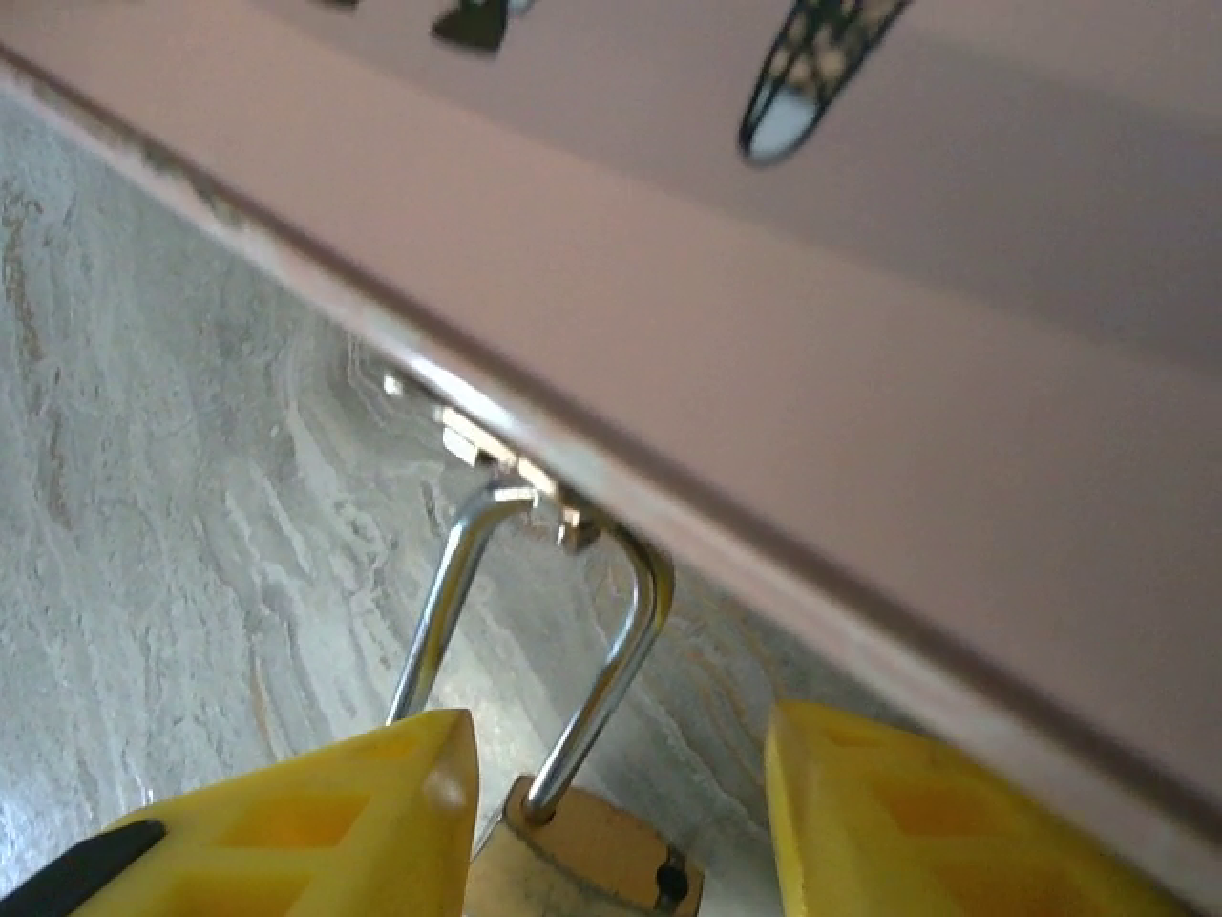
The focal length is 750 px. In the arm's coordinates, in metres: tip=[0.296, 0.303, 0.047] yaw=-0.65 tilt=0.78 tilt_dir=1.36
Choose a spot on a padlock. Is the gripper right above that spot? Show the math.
Padlock: pixel (589, 864)
Spot straight below the gripper: (693, 720)
Gap right in the image ≈ -0.010 m
Gap up in the image ≈ -0.018 m
Image right, in the arm's axes = (cos(yaw), sin(yaw)) = (cos(-0.65), sin(-0.65)) = (0.796, -0.605)
Image up, in the arm's axes = (-sin(yaw), cos(yaw)) = (0.605, 0.796)
Move = gap right × image right + gap up × image up = -0.010 × (0.796, -0.605) + (-0.018) × (0.605, 0.796) = (-0.019, -0.008) m
Target = tip + move = (0.296, 0.303) + (-0.019, -0.008) = (0.277, 0.295) m
Length of the move = √((-0.019)² + (-0.008)²) = 0.021 m
Lined up (within 0.02 m)? 0.021 ≥ 0.02, so no
